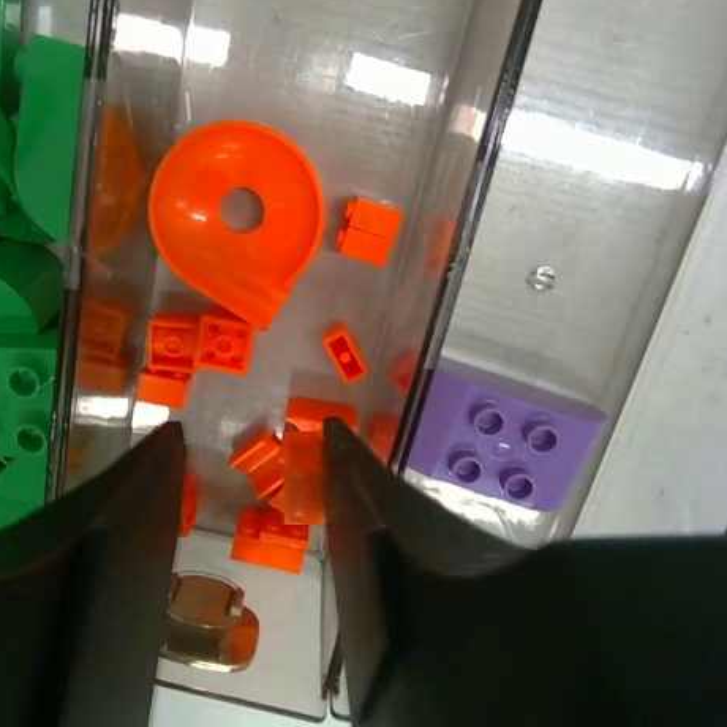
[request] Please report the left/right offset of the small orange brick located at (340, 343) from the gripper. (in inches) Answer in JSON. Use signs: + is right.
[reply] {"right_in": 1.0}
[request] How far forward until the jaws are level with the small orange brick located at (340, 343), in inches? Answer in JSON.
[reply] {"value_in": 1.6}
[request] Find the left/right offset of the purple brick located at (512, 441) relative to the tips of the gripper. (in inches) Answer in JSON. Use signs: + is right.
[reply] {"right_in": 2.9}
